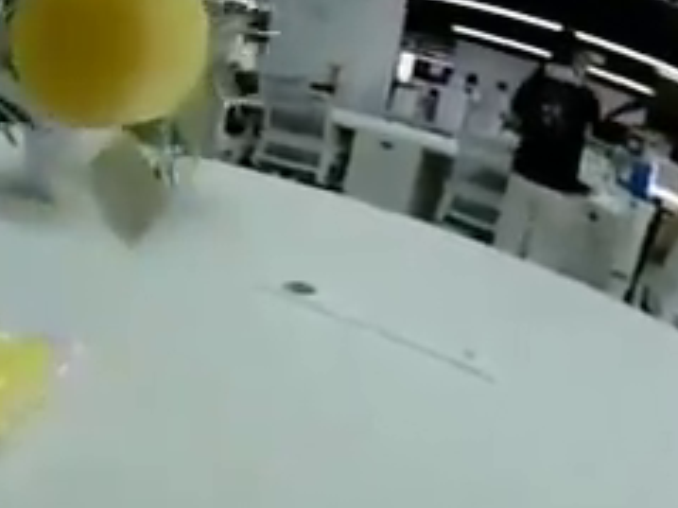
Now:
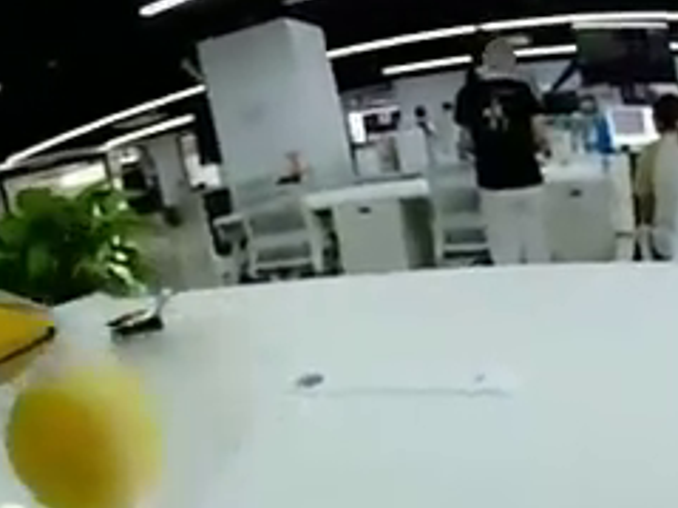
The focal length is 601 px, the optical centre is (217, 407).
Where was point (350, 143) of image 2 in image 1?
[393, 78]
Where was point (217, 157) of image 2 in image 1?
[260, 41]
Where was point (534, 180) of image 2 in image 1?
[568, 190]
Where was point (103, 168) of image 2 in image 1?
hidden
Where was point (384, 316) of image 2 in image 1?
[386, 255]
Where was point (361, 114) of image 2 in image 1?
[415, 57]
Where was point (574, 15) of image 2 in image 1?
[662, 63]
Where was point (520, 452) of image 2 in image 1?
[487, 444]
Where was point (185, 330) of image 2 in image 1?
[184, 194]
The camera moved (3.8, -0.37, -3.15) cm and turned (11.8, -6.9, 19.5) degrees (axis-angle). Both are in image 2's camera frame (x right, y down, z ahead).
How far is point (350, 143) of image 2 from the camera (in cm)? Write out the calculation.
In image 1: (393, 78)
Lens distortion: too large to triangulate
Estimated depth ≈ 545.0 cm
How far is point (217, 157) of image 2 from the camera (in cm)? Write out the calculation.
In image 1: (260, 41)
Lens distortion: too large to triangulate
Estimated depth ≈ 553.7 cm
